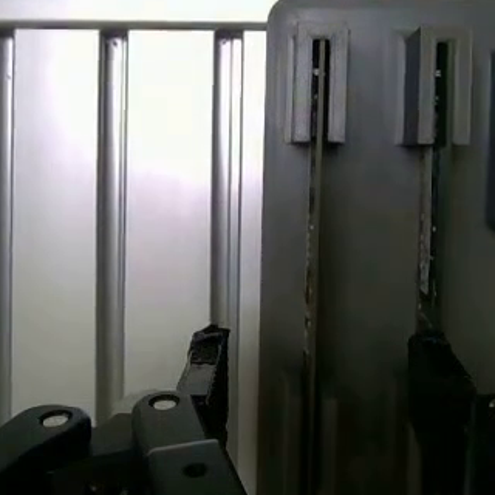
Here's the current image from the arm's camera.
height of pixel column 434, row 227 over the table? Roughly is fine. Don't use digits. Two centimetres
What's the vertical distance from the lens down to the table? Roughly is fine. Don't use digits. Twenty-one centimetres
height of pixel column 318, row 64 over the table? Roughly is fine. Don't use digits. Three centimetres
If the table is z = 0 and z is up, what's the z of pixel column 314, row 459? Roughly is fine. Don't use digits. Three centimetres
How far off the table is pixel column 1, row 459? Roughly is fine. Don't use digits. Twelve centimetres
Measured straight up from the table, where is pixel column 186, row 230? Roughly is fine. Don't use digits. Zero centimetres
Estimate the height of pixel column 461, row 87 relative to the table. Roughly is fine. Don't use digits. Three centimetres
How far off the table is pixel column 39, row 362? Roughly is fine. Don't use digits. Zero centimetres
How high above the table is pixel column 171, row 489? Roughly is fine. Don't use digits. Thirteen centimetres
